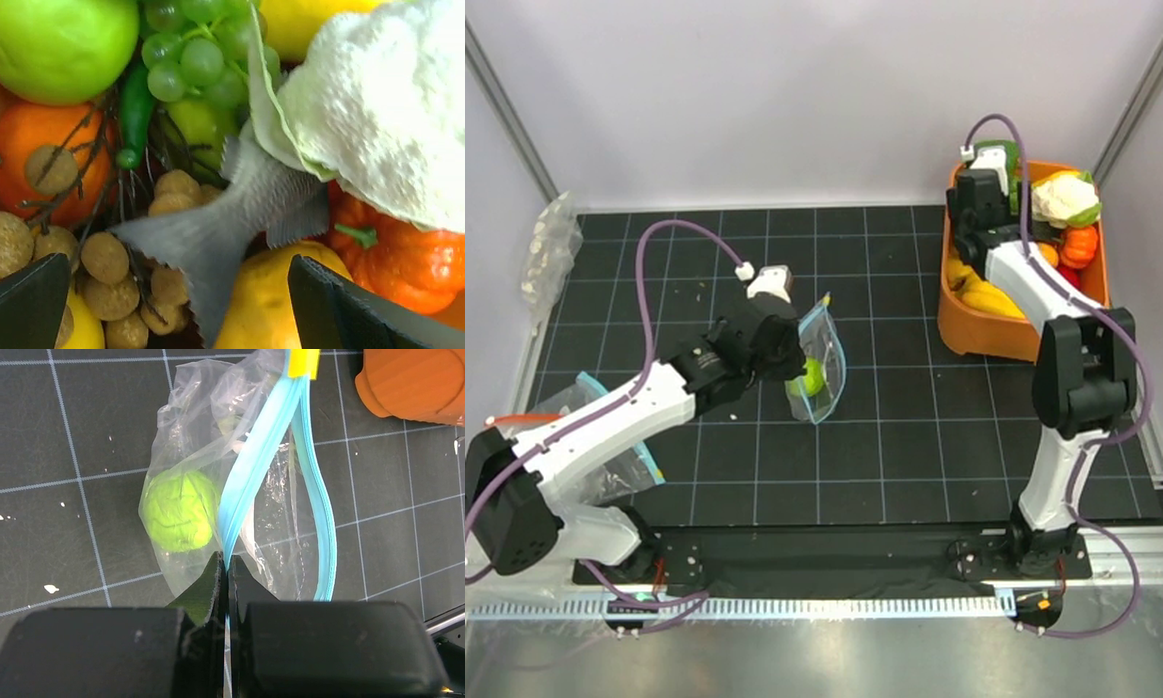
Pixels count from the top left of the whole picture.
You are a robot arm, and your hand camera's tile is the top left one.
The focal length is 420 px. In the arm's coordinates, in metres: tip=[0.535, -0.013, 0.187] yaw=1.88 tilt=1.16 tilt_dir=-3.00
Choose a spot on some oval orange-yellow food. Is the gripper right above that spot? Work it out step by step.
Oval orange-yellow food: at (280, 325)
Going straight down, the gripper lands at: (176, 263)
Gap right in the picture ≈ 0.059 m
Gap up in the picture ≈ -0.021 m
Picture right, in the arm's axes = (cos(yaw), sin(yaw)) = (cos(1.88), sin(1.88)) = (-0.304, 0.953)
Picture up, in the arm's axes = (-sin(yaw), cos(yaw)) = (-0.953, -0.304)
Move = gap right × picture right + gap up × picture up = 0.059 × (-0.304, 0.953) + (-0.021) × (-0.953, -0.304) = (0.002, 0.063) m
New position = tip + move = (0.535, -0.013) + (0.002, 0.063) = (0.537, 0.050) m
Distance to move = √(0.002² + 0.063²) = 0.063 m
Lined up (within 0.02 m)? 0.063 ≥ 0.02, so no
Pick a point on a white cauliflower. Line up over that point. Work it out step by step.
White cauliflower: at (406, 108)
Going straight down, the gripper lands at: (176, 263)
Gap right in the picture ≈ 0.065 m
Gap up in the picture ≈ 0.051 m
Picture right, in the arm's axes = (cos(yaw), sin(yaw)) = (cos(1.88), sin(1.88)) = (-0.304, 0.953)
Picture up, in the arm's axes = (-sin(yaw), cos(yaw)) = (-0.953, -0.304)
Move = gap right × picture right + gap up × picture up = 0.065 × (-0.304, 0.953) + 0.051 × (-0.953, -0.304) = (-0.068, 0.046) m
New position = tip + move = (0.535, -0.013) + (-0.068, 0.046) = (0.467, 0.033) m
Distance to move = √((-0.068)² + 0.046²) = 0.082 m
Lined up to begin with (within 0.02 m)? 0.082 ≥ 0.02, so no
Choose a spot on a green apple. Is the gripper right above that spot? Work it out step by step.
Green apple: at (44, 27)
Going straight down, the gripper lands at: (176, 263)
Gap right in the picture ≈ -0.053 m
Gap up in the picture ≈ 0.090 m
Picture right, in the arm's axes = (cos(yaw), sin(yaw)) = (cos(1.88), sin(1.88)) = (-0.304, 0.953)
Picture up, in the arm's axes = (-sin(yaw), cos(yaw)) = (-0.953, -0.304)
Move = gap right × picture right + gap up × picture up = -0.053 × (-0.304, 0.953) + 0.090 × (-0.953, -0.304) = (-0.070, -0.078) m
New position = tip + move = (0.535, -0.013) + (-0.070, -0.078) = (0.465, -0.091) m
Distance to move = √((-0.070)² + (-0.078)²) = 0.105 m
Lined up (within 0.02 m)? 0.105 ≥ 0.02, so no
